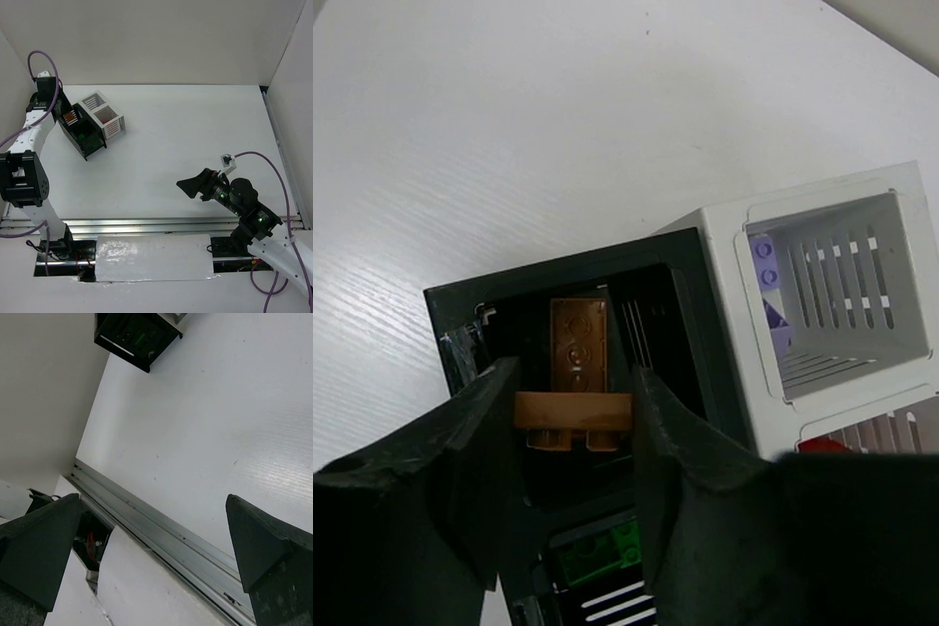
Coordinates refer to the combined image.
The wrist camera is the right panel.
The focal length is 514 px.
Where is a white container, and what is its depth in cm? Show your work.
Pixel: (725, 248)
Opposite edges: (787, 189), (840, 429)
Apparent span = sqrt((840 - 787)**2 + (429 - 189)**2) = 246 px
Real span ~ 10.2 cm
Depth = focal length * real span / apparent span = 514 * 10.2 / 246 = 21.3 cm
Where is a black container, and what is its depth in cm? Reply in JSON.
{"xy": [467, 311], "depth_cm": 18.5}
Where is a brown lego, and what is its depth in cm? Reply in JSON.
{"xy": [573, 412], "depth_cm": 13.5}
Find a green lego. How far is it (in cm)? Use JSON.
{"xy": [596, 555], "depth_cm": 27.4}
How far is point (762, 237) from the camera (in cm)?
30.5
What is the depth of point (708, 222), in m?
0.203
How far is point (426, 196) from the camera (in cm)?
30.5
